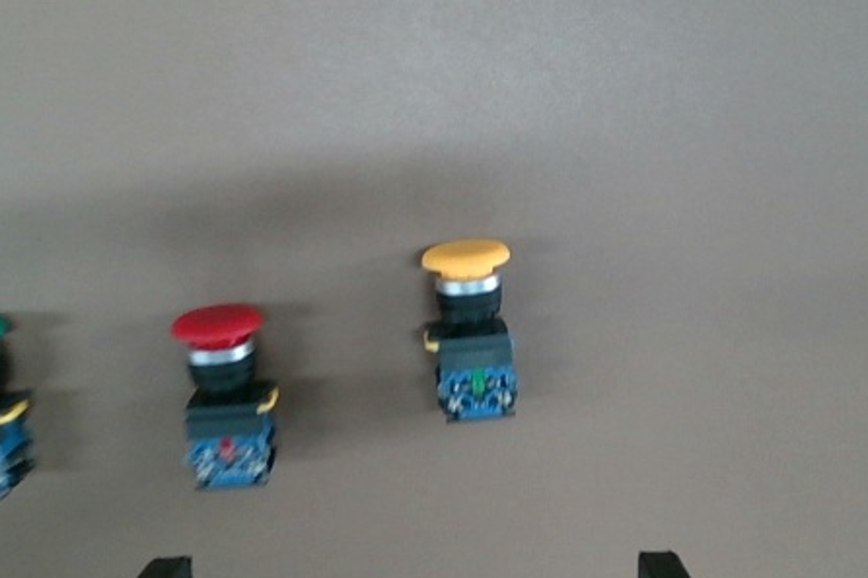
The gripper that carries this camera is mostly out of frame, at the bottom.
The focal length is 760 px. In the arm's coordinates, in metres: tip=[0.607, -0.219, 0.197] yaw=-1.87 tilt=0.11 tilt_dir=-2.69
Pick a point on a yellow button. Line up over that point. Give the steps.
Yellow button: pixel (466, 333)
Spot straight below the gripper: (407, 335)
Gap right in the picture ≈ 0.026 m
Gap up in the picture ≈ 0.006 m
Picture right, in the arm's axes = (cos(yaw), sin(yaw)) = (cos(-1.87), sin(-1.87)) = (-0.295, -0.956)
Picture up, in the arm's axes = (-sin(yaw), cos(yaw)) = (0.956, -0.295)
Move = gap right × picture right + gap up × picture up = 0.026 × (-0.295, -0.956) + 0.006 × (0.956, -0.295) = (-0.002, -0.027) m
Target = tip + move = (0.607, -0.219) + (-0.002, -0.027) = (0.605, -0.246) m
Length of the move = √((-0.002)² + (-0.027)²) = 0.027 m
Lined up already (within 0.02 m)? 0.027 ≥ 0.02, so no
